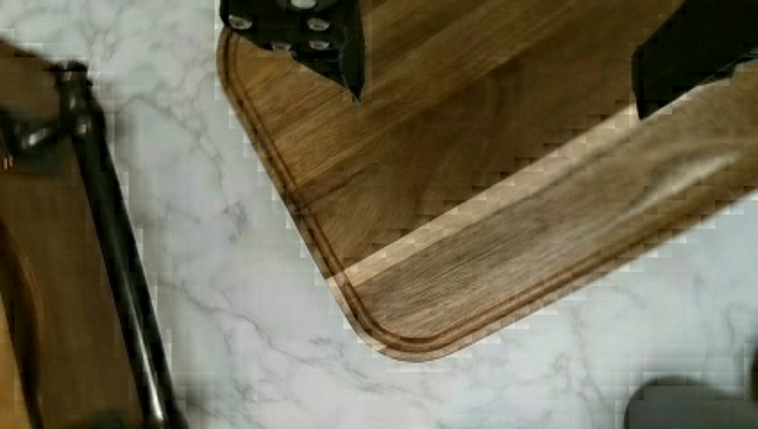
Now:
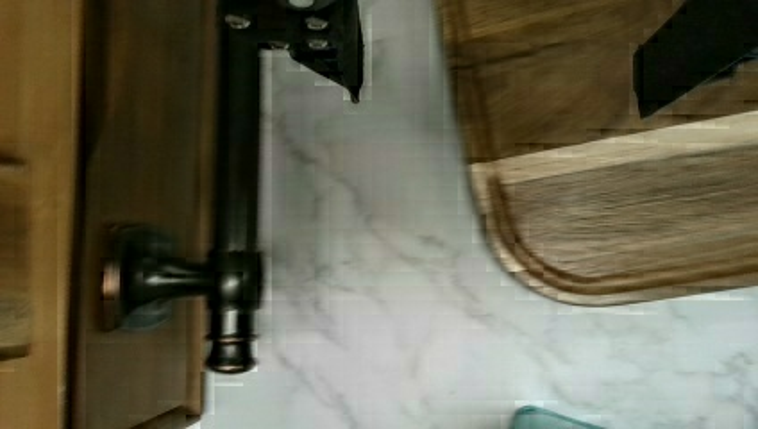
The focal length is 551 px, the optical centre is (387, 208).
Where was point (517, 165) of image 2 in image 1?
[359, 269]
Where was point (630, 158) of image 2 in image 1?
[433, 240]
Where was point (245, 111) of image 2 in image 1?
[139, 311]
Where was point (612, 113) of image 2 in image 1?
[411, 211]
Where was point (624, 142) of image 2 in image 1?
[426, 229]
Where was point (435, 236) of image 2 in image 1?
[321, 338]
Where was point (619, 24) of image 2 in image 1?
[396, 145]
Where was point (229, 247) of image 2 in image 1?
[156, 413]
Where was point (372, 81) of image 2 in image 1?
[241, 235]
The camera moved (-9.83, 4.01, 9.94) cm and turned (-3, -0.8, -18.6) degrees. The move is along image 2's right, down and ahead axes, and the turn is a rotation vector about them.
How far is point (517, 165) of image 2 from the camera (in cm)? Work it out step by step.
Match in image 1: (359, 269)
Lens distortion: small
Corrected for the turn = (359, 269) rotated by (3, 0.8, 18.6) degrees = (353, 230)
Shift in x = 353 - 517 = -164 px
Pixels from centre = 353 - 387 = -34 px
Depth = (focal length * move right - pixels from centre * move ahead) / shift = (551 * (-9.83) - (-34) * 9.94) / (-164) = (-5416.33 - (-337.96)) / (-164) = -5078.37 / (-164) = 31.0 cm
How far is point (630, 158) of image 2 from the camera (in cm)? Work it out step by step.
Match in image 1: (433, 240)
Lens distortion: small
Corrected for the turn = (433, 240) rotated by (3, 0.8, 18.6) degrees = (433, 226)
Shift in x = 433 - 630 = -197 px
Pixels from centre = 433 - 387 = 46 px
Depth = (focal length * move right - pixels from centre * move ahead) / shift = (551 * (-9.83) - 46 * 9.94) / (-197) = (-5416.33 - 457.24) / (-197) = -5873.57 / (-197) = 29.8 cm
